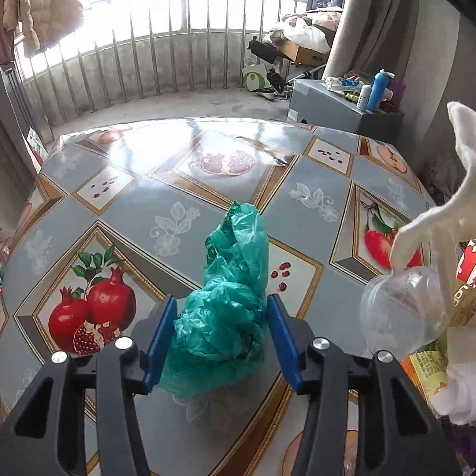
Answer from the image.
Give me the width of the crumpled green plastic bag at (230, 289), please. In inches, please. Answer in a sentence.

The physical width of the crumpled green plastic bag at (230, 289) comes out to 1.5 inches.

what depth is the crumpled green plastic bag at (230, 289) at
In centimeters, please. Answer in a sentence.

The crumpled green plastic bag at (230, 289) appears at a camera distance of 10.0 centimeters.

